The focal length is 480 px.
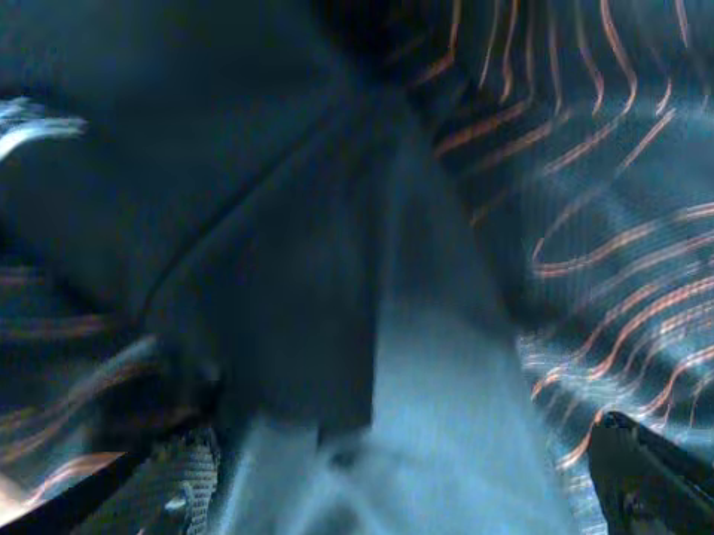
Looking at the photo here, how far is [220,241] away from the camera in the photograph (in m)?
0.107

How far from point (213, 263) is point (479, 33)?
0.250 ft

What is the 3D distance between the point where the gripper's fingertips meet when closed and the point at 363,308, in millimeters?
33

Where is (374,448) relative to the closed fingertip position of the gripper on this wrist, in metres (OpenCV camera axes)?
(-0.004, 0.013, 0.031)

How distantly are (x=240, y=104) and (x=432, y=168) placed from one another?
0.141 ft

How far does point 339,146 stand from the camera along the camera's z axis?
0.106m

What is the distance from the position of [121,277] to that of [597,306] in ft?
0.369

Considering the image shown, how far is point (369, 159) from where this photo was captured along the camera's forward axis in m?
0.108

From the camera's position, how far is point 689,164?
113 mm

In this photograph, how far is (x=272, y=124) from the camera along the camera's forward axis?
10.3 centimetres

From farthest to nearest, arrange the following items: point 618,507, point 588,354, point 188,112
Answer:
point 588,354 > point 188,112 > point 618,507

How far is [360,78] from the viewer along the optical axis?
103 mm

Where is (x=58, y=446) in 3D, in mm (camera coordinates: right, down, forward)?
(-64, 39, 110)

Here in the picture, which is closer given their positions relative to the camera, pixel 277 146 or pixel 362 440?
pixel 277 146

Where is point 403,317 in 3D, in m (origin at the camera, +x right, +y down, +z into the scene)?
(0.012, 0.012, 0.118)

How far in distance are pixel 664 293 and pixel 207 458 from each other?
118 mm

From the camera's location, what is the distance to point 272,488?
0.122 metres

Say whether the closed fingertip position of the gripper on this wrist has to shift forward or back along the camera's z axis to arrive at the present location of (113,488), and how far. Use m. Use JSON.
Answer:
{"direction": "back", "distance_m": 0.027}

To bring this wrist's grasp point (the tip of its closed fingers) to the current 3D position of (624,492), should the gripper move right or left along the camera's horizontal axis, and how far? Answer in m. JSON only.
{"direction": "right", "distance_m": 0.037}

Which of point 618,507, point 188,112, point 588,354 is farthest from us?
point 588,354

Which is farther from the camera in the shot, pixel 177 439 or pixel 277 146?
pixel 277 146

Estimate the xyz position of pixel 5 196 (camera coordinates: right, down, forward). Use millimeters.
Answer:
(-66, -13, 98)

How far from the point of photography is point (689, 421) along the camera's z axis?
131 millimetres

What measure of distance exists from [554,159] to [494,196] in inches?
0.65

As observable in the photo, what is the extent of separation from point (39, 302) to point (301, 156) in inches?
2.37

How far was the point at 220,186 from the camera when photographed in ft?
0.343

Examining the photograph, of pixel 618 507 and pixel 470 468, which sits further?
pixel 470 468
